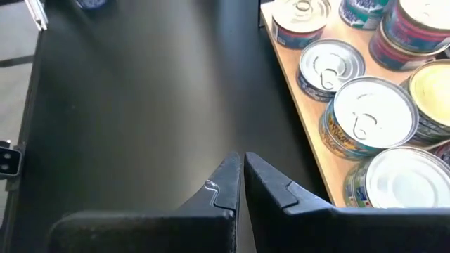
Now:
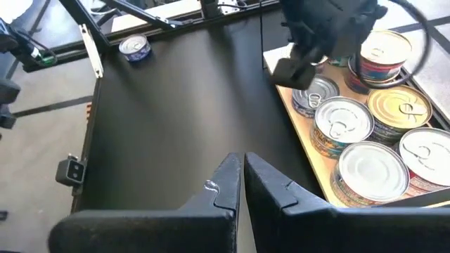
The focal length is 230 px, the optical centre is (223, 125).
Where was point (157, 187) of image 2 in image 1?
[117, 184]
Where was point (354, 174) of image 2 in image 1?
[386, 194]
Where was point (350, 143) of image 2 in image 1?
[383, 149]
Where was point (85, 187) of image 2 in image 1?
[23, 181]
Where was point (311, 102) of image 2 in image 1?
[325, 81]
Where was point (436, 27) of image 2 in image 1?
out of view
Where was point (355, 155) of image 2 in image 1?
[389, 167]
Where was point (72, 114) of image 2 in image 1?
hidden
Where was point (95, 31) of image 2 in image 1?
out of view
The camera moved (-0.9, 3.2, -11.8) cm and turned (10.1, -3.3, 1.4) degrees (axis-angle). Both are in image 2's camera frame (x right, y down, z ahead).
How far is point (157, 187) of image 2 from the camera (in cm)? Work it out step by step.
Same point in image 1: (117, 184)
Lens distortion: small
Corrected for the turn = (117, 184) rotated by (-10.1, 3.3, -1.4) degrees = (129, 230)
Disparity in y = 230 - 187 = 43 px
Pixels from centre = 230 - 125 = 105 px
Depth = (focal length · move down - pixels from centre · move ahead) / disparity = (230 · 3.2 - 105 · (-11.8)) / 43 = (736 - (-1239)) / 43 = 1975 / 43 = 45.9 cm
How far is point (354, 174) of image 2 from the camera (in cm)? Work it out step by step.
Same point in image 1: (386, 194)
Lens distortion: small
Corrected for the turn = (386, 194) rotated by (-10.1, 3.3, -1.4) degrees = (422, 241)
Disparity in x = 422 - 354 = 68 px
Pixels from centre = 422 - 223 = 199 px
Depth = (focal length · move right - pixels from centre · move ahead) / disparity = (230 · (-0.9) - 199 · (-11.8)) / 68 = (-207 - (-2348.2)) / 68 = 2141.2 / 68 = 31.5 cm
